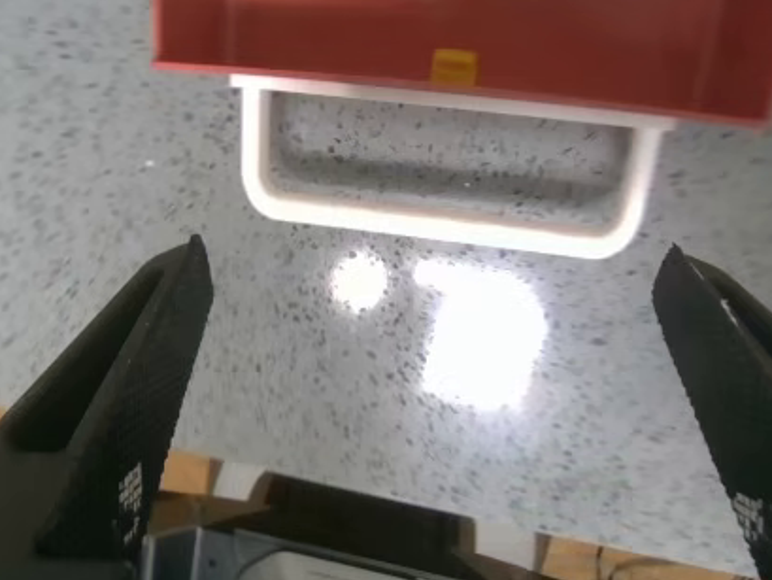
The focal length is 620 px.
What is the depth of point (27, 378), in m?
0.323
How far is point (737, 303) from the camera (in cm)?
10.1
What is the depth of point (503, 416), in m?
0.294
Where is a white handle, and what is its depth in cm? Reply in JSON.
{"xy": [418, 221], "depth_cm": 23.1}
